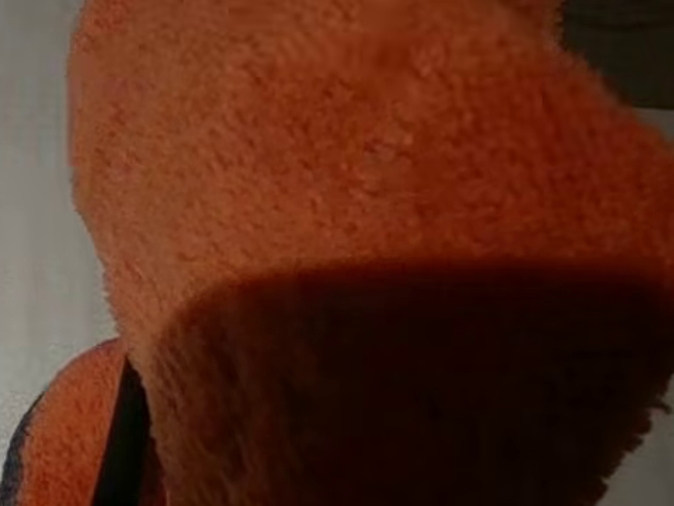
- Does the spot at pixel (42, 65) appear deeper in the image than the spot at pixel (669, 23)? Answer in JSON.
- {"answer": false}
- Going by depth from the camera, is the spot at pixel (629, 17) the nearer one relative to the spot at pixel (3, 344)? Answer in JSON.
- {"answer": false}
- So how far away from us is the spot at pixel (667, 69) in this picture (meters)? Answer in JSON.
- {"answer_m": 0.248}
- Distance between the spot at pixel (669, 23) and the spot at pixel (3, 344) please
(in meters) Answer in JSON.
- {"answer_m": 0.185}
